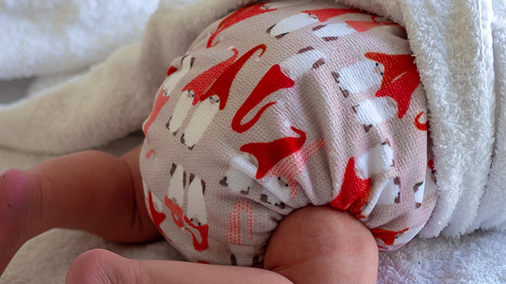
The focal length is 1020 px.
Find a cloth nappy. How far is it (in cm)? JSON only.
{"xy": [286, 130], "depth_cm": 49.3}
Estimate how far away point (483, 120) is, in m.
0.513
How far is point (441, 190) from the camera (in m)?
0.522
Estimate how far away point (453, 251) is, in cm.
56.6
